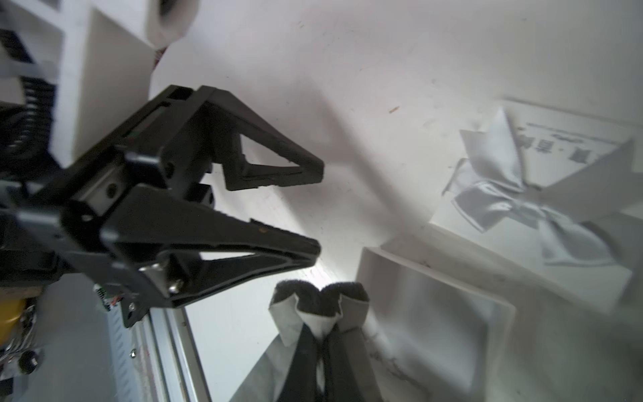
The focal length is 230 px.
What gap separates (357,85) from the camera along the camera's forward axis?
19.8 centimetres

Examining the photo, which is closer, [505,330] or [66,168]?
[66,168]

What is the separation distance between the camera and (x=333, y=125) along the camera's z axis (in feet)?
0.663

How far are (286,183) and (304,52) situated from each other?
0.494 ft

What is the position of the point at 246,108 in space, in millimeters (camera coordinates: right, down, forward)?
(-46, -53, 143)

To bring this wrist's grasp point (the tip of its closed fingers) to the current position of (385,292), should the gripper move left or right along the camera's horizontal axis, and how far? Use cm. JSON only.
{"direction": "right", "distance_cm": 4.5}

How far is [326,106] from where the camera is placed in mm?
210

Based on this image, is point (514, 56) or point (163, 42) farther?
point (514, 56)

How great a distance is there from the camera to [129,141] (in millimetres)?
101

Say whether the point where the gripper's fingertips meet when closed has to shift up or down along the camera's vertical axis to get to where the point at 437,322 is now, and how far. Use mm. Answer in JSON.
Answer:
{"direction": "down", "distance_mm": 20}

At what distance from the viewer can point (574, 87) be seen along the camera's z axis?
0.128 meters

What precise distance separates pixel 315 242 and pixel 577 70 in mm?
175

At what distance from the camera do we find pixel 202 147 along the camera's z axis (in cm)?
14.2

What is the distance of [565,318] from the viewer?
0.113 m

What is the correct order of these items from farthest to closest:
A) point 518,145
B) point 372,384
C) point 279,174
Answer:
1. point 279,174
2. point 518,145
3. point 372,384

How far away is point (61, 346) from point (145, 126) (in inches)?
20.26

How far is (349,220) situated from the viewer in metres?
0.178

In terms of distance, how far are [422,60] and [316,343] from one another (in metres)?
0.192

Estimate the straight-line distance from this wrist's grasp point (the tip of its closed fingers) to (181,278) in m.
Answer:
0.069

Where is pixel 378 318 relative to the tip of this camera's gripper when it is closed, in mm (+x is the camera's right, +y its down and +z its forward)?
(40, 26, 60)

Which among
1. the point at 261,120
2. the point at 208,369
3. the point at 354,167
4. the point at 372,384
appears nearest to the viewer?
the point at 372,384

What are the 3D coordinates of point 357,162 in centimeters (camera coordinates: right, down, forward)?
(3.1, -2.8, 18.4)

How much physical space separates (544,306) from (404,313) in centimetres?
7.1

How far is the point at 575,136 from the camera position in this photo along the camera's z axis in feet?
0.347

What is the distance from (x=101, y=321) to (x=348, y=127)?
1.426 ft

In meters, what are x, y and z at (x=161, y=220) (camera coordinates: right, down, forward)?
(-0.057, 0.007, 0.081)

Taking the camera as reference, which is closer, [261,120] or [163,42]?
[163,42]
